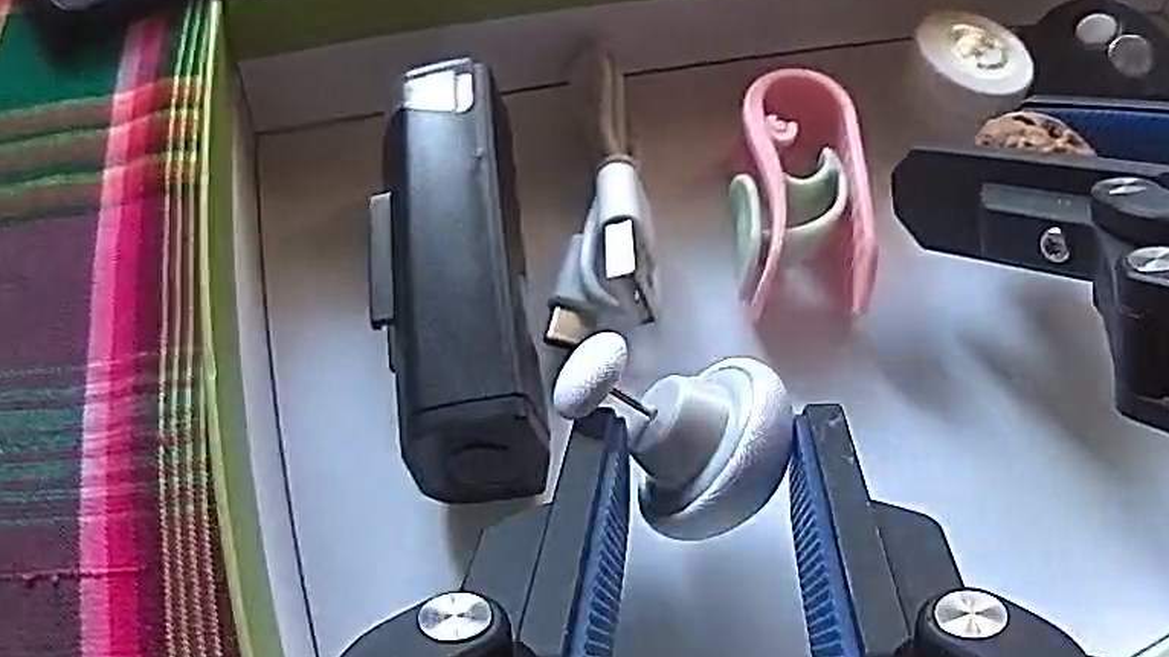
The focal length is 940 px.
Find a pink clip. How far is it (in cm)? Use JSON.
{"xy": [795, 113], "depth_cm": 17.4}
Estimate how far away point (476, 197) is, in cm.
13.4
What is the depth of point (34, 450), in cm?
12.2
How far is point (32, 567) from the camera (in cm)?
11.0
